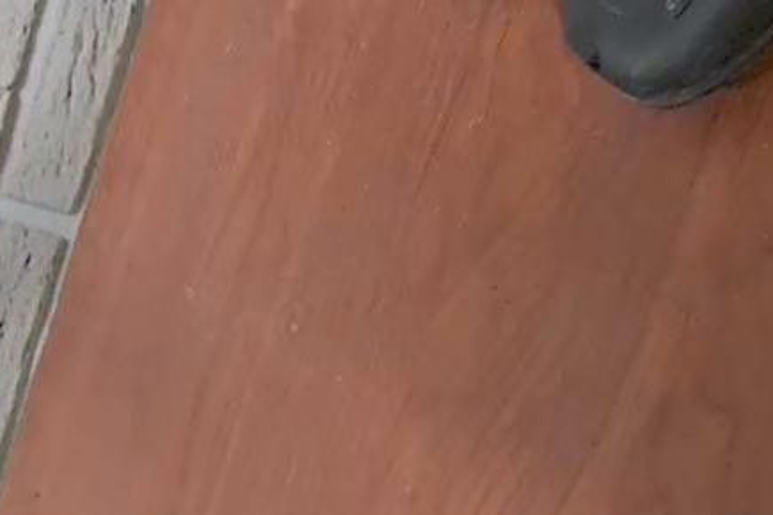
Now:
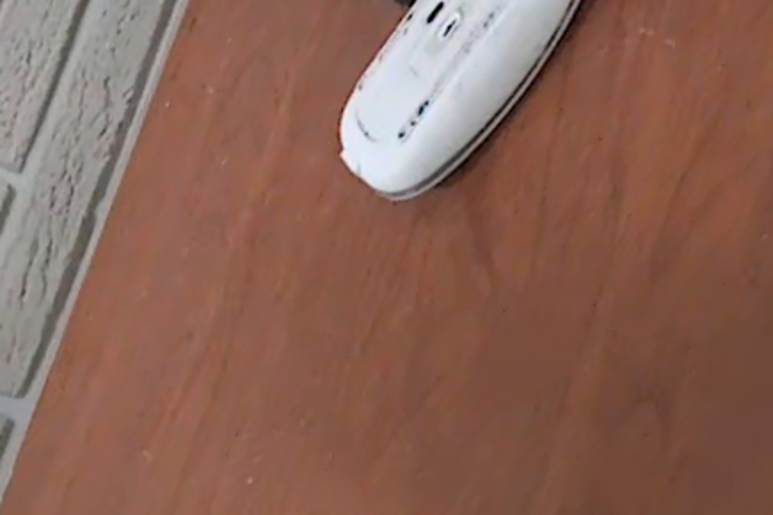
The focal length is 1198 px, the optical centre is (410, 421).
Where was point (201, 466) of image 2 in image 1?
[242, 308]
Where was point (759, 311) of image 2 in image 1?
out of view
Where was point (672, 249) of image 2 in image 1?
out of view
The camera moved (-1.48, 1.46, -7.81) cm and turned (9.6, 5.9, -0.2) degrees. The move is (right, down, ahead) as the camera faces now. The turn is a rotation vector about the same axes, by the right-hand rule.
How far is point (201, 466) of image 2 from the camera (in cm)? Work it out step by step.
Match in image 1: (242, 308)
Lens distortion: small
Corrected for the turn = (242, 308) rotated by (-9.6, -5.9, 0.2) degrees = (114, 508)
Disparity in x = 114 - 201 = -87 px
Pixels from centre = 114 - 410 = -296 px
Depth = (focal length * move right - pixels from centre * move ahead) / disparity = (1198 * (-1.48) - (-296) * (-7.81)) / (-87) = (-1773.04 - 2311.76) / (-87) = -4084.8 / (-87) = 47.0 cm
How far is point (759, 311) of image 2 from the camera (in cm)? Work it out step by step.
Match in image 1: out of view, so can't triangulate
Depth ~ 31.1 cm
